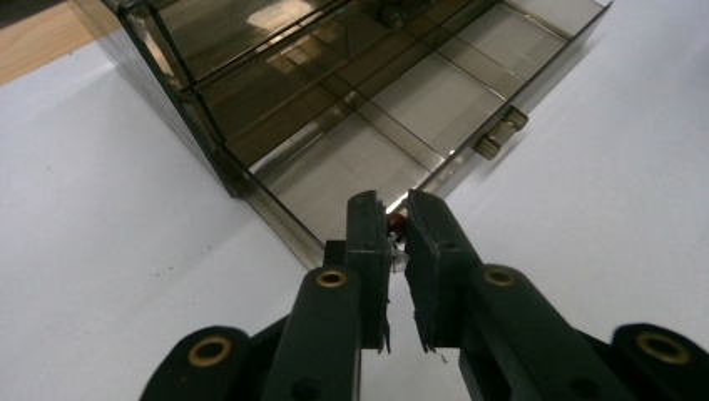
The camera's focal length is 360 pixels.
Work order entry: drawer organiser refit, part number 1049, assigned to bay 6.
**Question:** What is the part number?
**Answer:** The part number is 1049.

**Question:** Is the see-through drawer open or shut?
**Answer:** The see-through drawer is open.

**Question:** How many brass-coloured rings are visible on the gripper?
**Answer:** There are four brass-coloured rings visible on the gripper.

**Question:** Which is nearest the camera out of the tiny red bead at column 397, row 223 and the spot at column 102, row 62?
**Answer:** The tiny red bead at column 397, row 223 is closer to the camera.

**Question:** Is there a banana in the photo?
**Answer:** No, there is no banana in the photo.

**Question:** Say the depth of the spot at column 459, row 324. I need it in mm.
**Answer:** It's 74 millimeters away.

